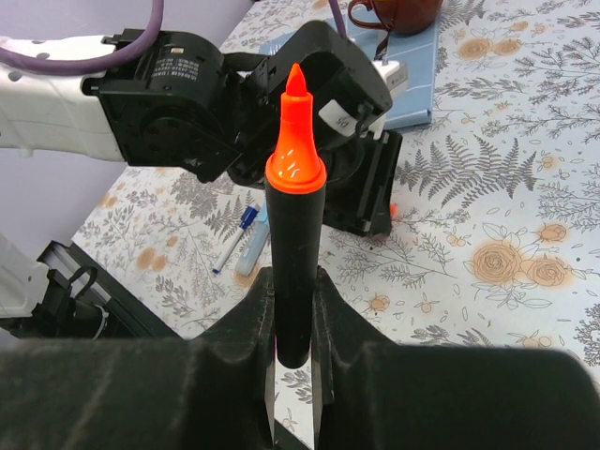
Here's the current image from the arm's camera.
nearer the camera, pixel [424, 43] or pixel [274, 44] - Pixel [424, 43].
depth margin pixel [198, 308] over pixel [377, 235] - 0.072 m.
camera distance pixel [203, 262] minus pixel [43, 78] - 0.327 m.
